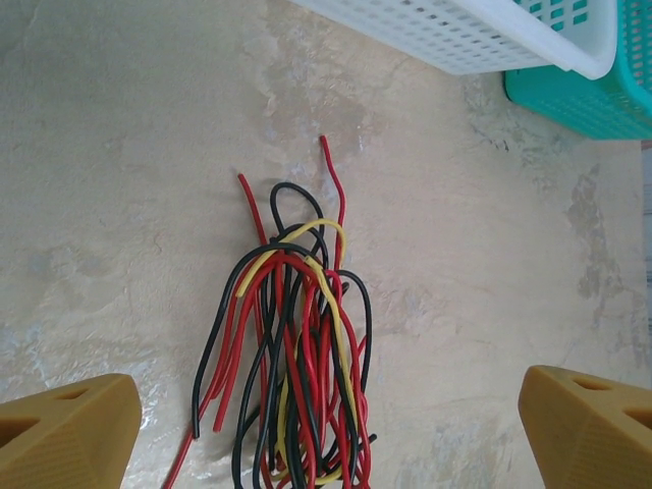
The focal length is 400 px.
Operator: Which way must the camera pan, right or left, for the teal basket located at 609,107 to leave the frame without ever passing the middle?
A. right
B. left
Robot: B
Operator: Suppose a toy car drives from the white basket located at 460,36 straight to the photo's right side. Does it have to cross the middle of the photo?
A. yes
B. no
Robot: B
